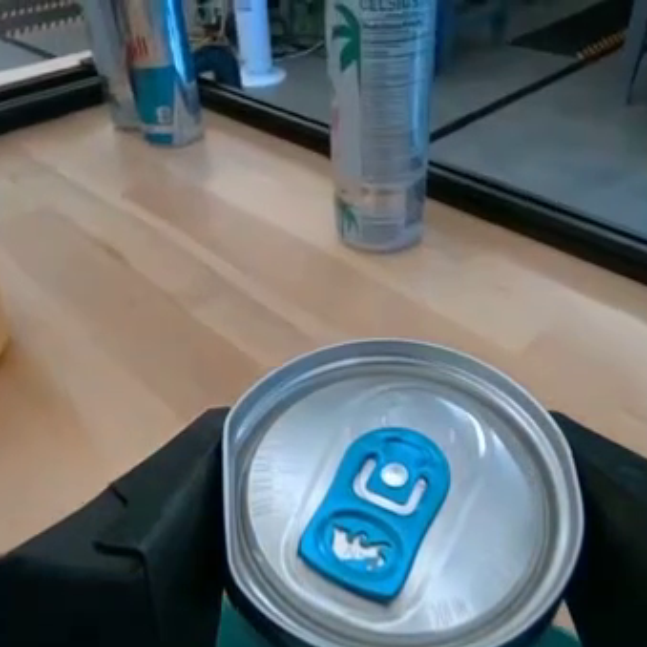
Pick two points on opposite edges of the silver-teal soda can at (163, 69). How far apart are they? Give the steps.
Real size ≈ 5.2 cm
Edges: (129, 76), (193, 64)
Size in the image = √((193 − 129)² + (76 − 64)²) = 65 px
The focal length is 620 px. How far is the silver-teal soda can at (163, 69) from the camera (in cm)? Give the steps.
Distance from the camera = focal length × real size / size in the image = 620 × 5.2 / 65 = 49.6 cm
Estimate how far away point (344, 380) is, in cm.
9.6
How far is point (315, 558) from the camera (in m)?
0.075
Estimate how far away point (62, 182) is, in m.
0.483
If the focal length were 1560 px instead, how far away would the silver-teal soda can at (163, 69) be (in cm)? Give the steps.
Distance from the camera = focal length × real size / size in the image = 1560 × 5.2 / 65 = 124.8 cm
